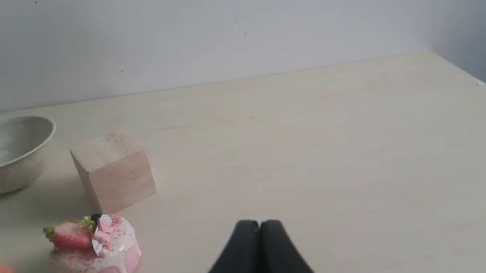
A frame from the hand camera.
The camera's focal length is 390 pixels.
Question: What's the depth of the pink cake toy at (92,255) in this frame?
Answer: 311 mm

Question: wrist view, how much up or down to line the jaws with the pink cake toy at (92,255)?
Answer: Down: 121 mm

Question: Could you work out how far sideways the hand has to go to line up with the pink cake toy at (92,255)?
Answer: Left: 127 mm

